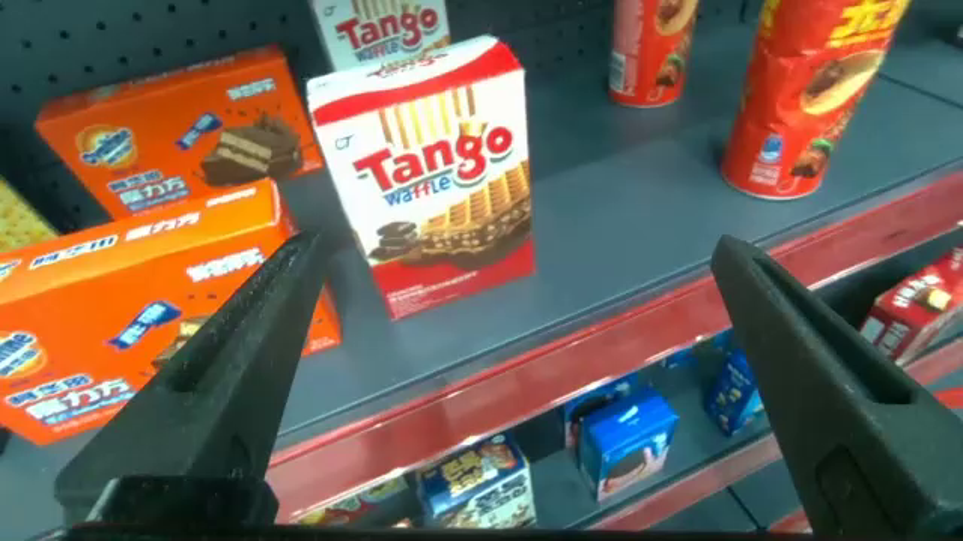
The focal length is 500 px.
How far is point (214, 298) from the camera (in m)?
0.243
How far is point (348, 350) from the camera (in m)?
0.298
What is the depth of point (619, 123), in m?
0.442
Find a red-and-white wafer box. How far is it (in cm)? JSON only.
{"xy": [437, 173], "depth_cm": 24.6}
